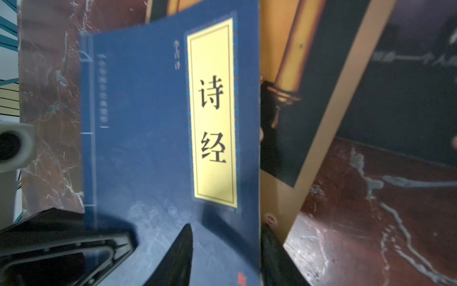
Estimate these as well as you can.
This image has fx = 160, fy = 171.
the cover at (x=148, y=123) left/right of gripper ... left
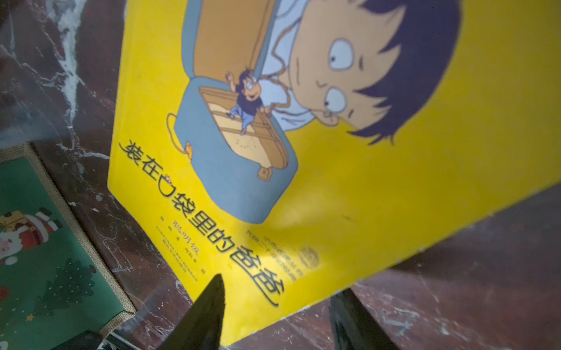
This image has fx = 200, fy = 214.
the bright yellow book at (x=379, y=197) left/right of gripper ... right
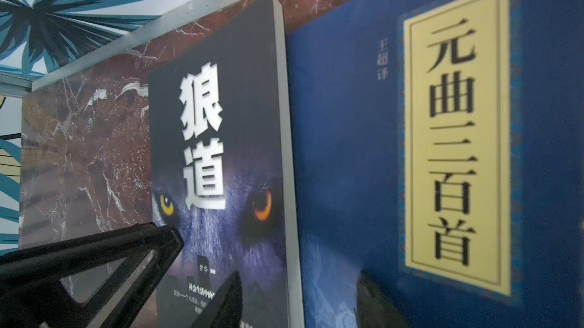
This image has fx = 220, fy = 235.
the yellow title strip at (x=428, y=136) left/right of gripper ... right
